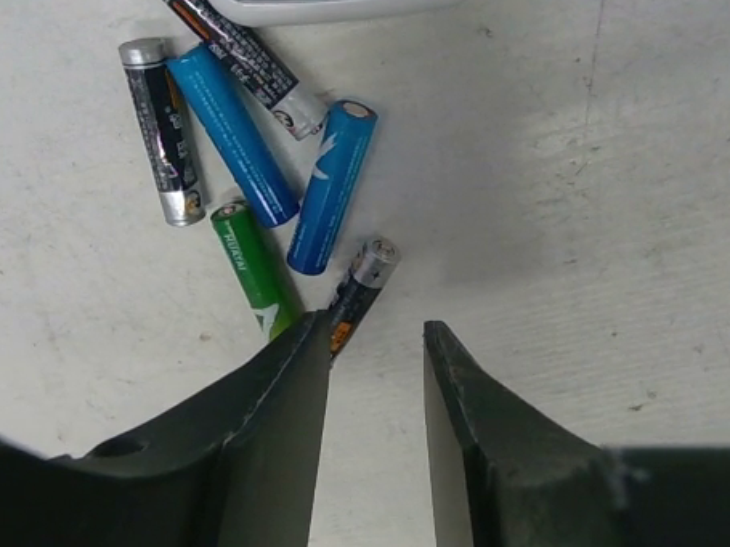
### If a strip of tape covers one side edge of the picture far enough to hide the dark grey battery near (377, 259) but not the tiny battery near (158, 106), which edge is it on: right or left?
right

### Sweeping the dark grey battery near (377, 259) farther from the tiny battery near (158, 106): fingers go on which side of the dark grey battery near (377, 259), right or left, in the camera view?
left

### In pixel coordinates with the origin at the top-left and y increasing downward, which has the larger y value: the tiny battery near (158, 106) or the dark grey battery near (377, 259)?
the dark grey battery

